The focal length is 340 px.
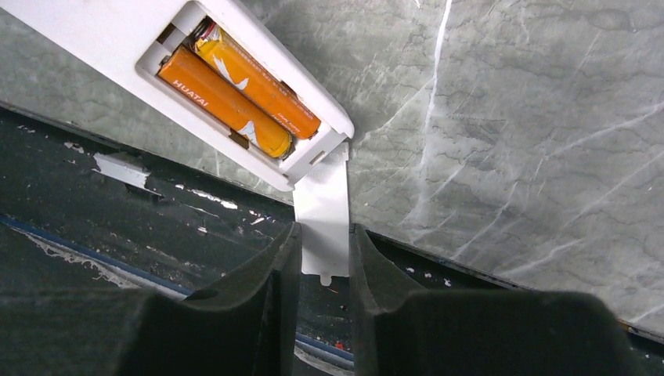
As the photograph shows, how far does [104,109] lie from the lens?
15.4 cm

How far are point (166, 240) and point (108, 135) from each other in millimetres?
58

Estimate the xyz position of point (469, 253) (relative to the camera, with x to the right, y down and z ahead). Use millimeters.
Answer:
(54, 28, 141)

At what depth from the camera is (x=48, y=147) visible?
0.551ft

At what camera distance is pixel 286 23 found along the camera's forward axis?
12.3cm

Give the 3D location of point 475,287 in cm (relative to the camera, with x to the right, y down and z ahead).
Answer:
(5.9, 4.4, 14.6)

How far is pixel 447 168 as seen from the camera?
0.426 feet

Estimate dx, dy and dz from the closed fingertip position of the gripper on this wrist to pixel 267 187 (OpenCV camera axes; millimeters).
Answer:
(-25, -18, 1)

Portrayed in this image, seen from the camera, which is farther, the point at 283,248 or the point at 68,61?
the point at 68,61

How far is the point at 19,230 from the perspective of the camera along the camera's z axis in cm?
18.8

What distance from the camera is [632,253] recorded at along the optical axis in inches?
4.96

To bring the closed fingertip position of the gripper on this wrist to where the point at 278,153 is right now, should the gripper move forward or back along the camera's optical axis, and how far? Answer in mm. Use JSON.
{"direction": "back", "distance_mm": 37}

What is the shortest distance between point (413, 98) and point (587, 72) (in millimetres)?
55

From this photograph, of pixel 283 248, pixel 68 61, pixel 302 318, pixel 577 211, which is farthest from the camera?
pixel 68 61

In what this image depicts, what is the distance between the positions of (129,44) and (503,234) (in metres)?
0.138

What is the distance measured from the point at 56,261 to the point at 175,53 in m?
0.175

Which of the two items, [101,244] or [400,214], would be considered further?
[101,244]

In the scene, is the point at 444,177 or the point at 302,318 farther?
the point at 444,177

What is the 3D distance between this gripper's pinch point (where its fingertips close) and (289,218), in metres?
0.018

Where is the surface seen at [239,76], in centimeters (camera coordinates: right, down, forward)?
(-2.7, -3.0, 9.4)

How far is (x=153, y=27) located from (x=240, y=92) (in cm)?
2.7

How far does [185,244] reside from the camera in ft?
0.562

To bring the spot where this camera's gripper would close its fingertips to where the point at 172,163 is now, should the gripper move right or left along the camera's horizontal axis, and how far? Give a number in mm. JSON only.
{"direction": "left", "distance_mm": 71}

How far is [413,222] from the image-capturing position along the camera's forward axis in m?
0.141

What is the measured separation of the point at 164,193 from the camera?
0.162 meters

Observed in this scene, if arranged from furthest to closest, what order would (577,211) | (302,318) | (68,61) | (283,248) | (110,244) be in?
(110,244) → (68,61) → (577,211) → (283,248) → (302,318)

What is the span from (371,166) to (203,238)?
0.092m
